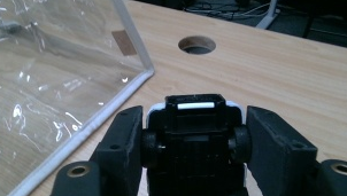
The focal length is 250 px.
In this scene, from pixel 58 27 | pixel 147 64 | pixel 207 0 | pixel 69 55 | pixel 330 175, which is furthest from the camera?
pixel 207 0

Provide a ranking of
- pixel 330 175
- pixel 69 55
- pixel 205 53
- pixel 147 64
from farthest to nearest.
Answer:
pixel 205 53 > pixel 69 55 > pixel 147 64 > pixel 330 175

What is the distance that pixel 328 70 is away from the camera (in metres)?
0.28

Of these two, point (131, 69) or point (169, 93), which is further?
point (131, 69)

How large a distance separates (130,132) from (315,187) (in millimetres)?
55

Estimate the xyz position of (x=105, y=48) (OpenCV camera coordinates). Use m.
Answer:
(-0.089, -0.064, 0.328)

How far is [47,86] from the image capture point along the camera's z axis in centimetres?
27.3

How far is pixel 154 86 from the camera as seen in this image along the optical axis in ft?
0.89

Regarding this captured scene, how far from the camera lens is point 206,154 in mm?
93

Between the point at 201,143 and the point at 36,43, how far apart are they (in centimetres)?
33.2

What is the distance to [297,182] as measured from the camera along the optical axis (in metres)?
0.07

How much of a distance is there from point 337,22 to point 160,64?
1.86 meters

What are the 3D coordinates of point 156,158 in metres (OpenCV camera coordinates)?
(-0.006, 0.023, 0.092)

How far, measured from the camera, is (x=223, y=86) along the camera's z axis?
269mm

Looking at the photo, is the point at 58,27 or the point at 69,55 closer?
the point at 69,55

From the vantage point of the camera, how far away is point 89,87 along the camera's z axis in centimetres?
27.0

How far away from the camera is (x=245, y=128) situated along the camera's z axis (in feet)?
0.31

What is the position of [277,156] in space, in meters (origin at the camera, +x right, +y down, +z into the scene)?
(0.031, 0.017, 0.073)

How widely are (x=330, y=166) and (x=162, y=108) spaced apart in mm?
58

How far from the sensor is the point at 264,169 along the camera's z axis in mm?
81

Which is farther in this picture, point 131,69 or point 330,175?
point 131,69

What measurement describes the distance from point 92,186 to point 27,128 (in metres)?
0.20

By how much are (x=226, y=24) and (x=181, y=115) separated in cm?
31.3
